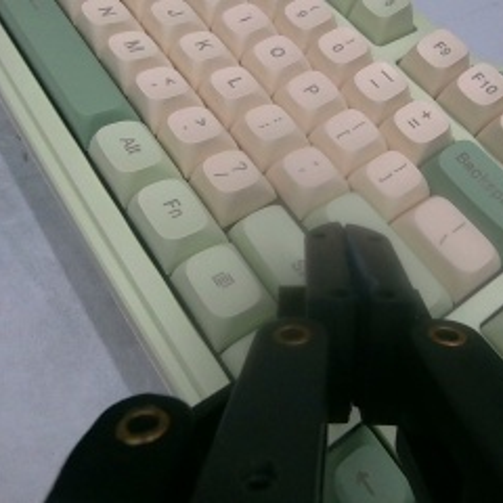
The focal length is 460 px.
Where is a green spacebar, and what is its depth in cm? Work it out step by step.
Location: (89, 99)
Endpoints: (38, 76), (84, 47)
Apparent span = √((84 − 38)² + (76 − 47)²) = 54 px
Real span ≈ 1.6 cm
Depth = focal length × real span / apparent span = 460 × 1.6 / 54 = 13.6 cm
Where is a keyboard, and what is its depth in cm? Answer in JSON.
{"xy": [233, 122], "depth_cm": 13.3}
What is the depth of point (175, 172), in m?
0.12
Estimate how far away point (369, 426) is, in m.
0.08
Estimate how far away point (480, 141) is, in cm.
14.0
